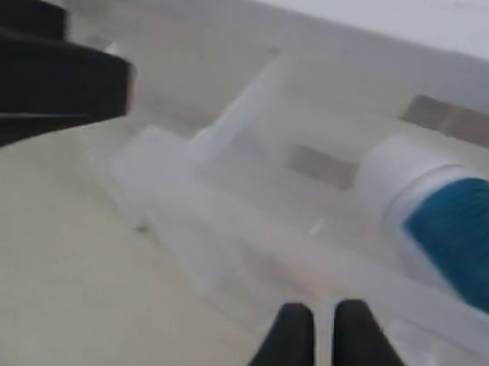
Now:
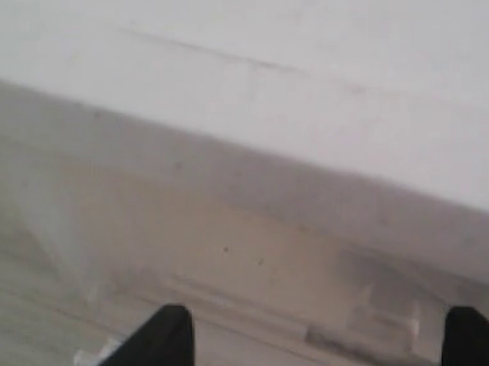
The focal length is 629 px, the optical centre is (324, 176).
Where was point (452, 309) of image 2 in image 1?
on the gripper
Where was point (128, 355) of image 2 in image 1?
on the gripper
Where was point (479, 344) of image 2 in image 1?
on the gripper
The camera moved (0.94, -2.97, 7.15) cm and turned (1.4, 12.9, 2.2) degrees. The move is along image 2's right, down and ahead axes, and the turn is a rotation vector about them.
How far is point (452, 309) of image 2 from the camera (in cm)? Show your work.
Match in image 1: it moves with the camera, so can't triangulate
Estimated depth ≈ 11.4 cm
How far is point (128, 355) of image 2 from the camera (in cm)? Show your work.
Match in image 1: it moves with the camera, so can't triangulate
Estimated depth ≈ 9.3 cm
